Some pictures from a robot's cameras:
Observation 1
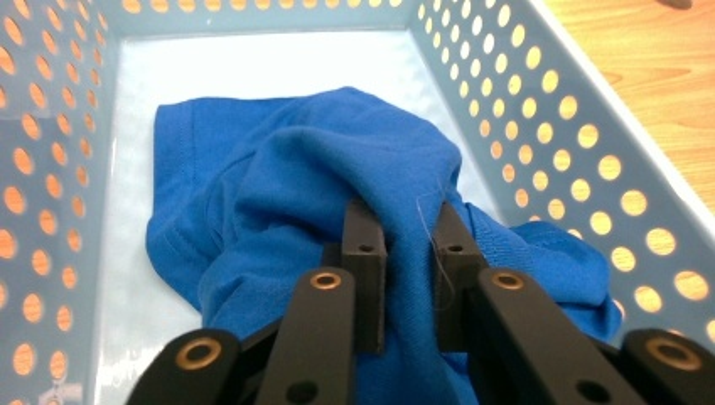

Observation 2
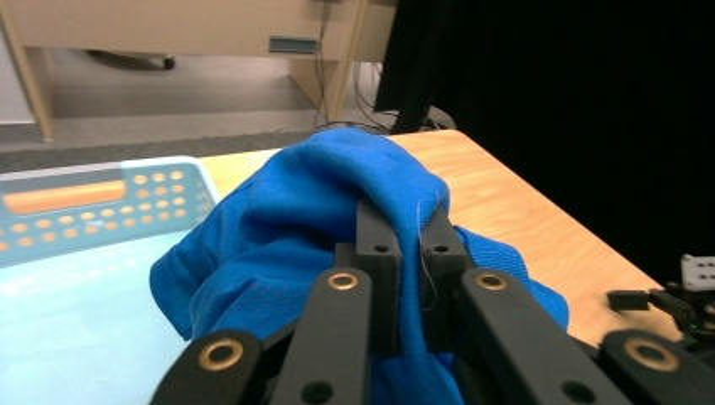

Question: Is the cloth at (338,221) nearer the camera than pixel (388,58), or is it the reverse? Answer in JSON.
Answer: {"value": "cloth at (338,221)"}

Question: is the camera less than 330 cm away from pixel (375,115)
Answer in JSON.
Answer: {"value": true}

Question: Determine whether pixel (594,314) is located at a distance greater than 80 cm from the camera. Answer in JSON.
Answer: {"value": false}

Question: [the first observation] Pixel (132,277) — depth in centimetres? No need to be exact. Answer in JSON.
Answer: {"value_cm": 16}

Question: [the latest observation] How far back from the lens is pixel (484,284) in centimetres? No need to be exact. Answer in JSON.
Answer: {"value_cm": 7}

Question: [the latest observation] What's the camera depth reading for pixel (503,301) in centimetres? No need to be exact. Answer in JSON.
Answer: {"value_cm": 7}

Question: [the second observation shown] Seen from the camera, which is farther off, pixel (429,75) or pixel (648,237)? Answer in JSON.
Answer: {"value": "pixel (429,75)"}

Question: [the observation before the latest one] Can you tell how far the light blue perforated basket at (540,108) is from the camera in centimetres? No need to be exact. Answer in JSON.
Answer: {"value_cm": 16}

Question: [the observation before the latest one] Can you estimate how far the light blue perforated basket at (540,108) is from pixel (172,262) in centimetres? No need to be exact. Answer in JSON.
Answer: {"value_cm": 17}

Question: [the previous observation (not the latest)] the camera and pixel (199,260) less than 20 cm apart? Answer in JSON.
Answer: {"value": true}

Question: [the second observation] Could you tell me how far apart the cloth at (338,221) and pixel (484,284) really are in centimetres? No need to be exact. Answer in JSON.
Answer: {"value_cm": 5}

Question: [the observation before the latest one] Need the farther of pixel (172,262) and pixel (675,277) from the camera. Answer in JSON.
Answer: {"value": "pixel (172,262)"}

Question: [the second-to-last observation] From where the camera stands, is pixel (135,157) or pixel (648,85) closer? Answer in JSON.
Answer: {"value": "pixel (135,157)"}

